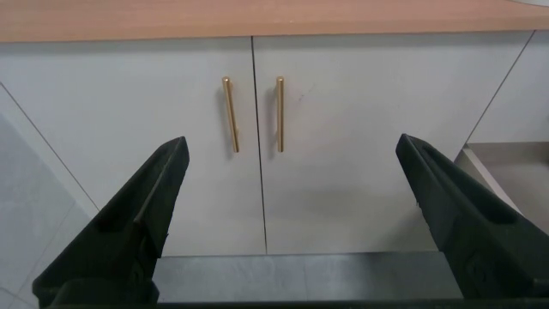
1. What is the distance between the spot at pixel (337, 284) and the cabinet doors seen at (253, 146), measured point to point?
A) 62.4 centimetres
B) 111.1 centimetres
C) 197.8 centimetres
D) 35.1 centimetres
A
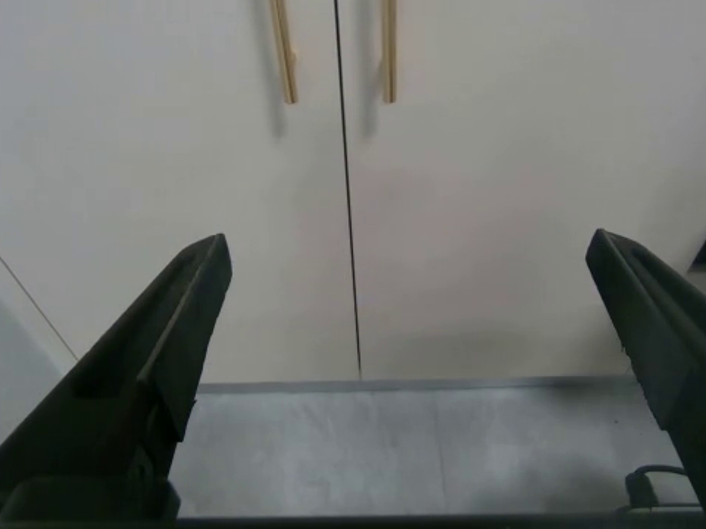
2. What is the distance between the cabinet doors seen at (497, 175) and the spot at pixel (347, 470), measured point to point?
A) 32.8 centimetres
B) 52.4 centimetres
B
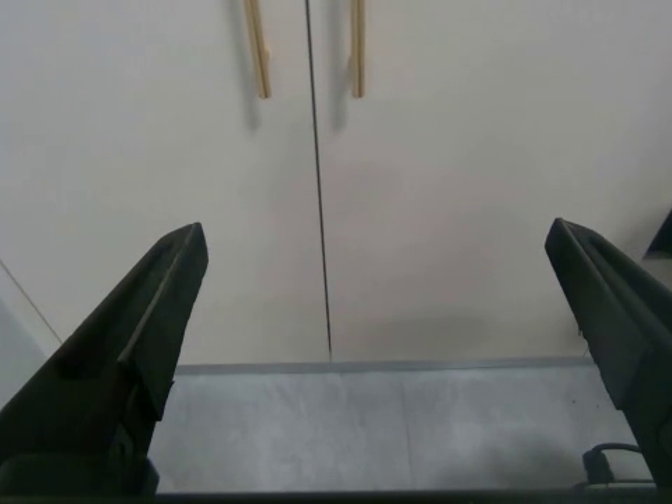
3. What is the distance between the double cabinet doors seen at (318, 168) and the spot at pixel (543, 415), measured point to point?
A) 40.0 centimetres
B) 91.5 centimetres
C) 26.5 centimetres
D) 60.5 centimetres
D
